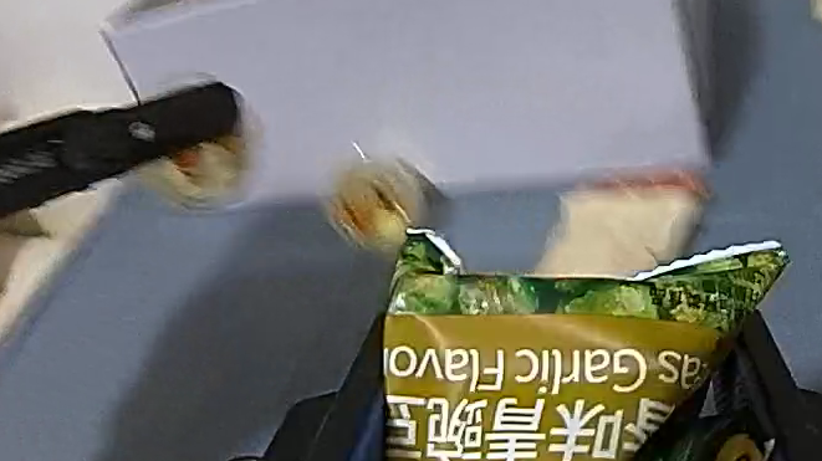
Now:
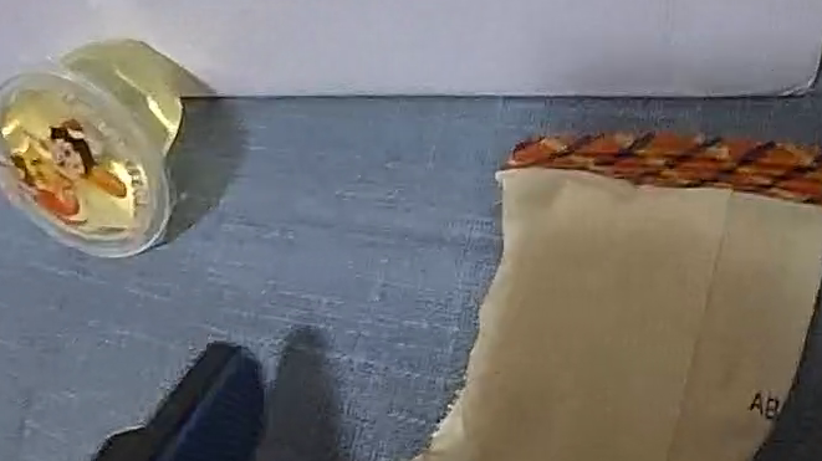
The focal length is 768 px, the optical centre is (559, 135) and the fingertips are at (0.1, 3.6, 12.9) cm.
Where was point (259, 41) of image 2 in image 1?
[458, 151]
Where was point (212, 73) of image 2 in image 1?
[435, 170]
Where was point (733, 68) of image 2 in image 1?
[665, 147]
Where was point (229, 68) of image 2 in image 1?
[443, 167]
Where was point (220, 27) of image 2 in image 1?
[434, 139]
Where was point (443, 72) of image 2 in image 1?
[541, 161]
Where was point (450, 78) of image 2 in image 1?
[545, 166]
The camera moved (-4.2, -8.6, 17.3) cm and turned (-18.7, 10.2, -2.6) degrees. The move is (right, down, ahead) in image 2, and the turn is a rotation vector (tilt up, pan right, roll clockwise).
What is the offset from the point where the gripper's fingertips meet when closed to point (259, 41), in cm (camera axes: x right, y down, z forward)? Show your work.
Same point in image 1: (458, 151)
Lens distortion: large, but it mostly cancels out here
With the camera's turn undone = (458, 151) rotated by (18.7, -10.2, 2.6) degrees = (309, -121)
Disparity in y = -121 - 41 = -162 px
Pixels from centre = -121 - 135 = -256 px
Depth = (focal length * move down - pixels from centre * move ahead) / disparity = (768 * (-8.6) - (-256) * 17.3) / (-162) = (-6604.8 - (-4428.8)) / (-162) = -2176 / (-162) = 13.4 cm
Right of the camera: about -5.6 cm
Down from the camera: about -1.7 cm
From the fingertips = (right, down, depth) - fingertips = (-5.6, -1.7, 13.4) - (0.1, 3.6, 12.9) = (-5.7, -5.3, 0.5) cm
Is that point where the fingertips would close? no
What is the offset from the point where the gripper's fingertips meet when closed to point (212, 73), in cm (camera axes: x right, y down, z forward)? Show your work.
Same point in image 1: (435, 170)
Lens distortion: large, but it mostly cancels out here
With the camera's turn undone = (435, 170) rotated by (18.7, -10.2, 2.6) degrees = (284, -101)
Disparity in y = -101 - 73 = -174 px
Pixels from centre = -101 - 135 = -236 px
Depth = (focal length * move down - pixels from centre * move ahead) / disparity = (768 * (-8.6) - (-236) * 17.3) / (-174) = (-6604.8 - (-4082.8)) / (-174) = -2522 / (-174) = 14.5 cm
Right of the camera: about -7.1 cm
Down from the camera: about -1.3 cm
From the fingertips = (right, down, depth) - fingertips = (-7.1, -1.3, 14.5) - (0.1, 3.6, 12.9) = (-7.2, -4.9, 1.6) cm
Is that point where the fingertips would close? no
